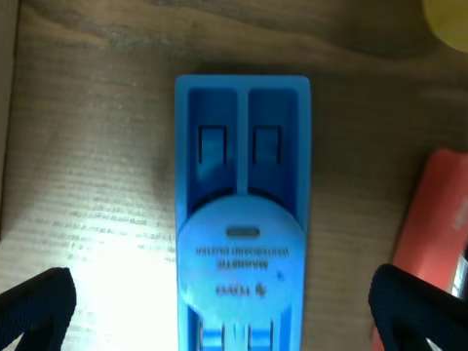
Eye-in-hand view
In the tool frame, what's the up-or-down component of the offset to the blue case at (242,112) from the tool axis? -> 42mm up
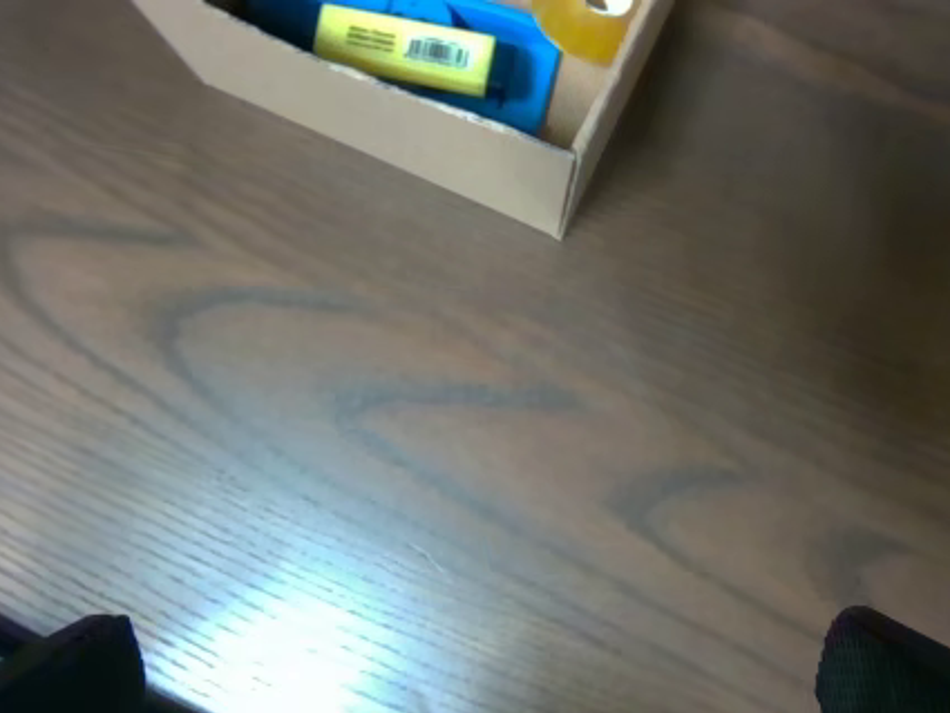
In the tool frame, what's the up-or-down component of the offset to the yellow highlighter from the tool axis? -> 78mm up
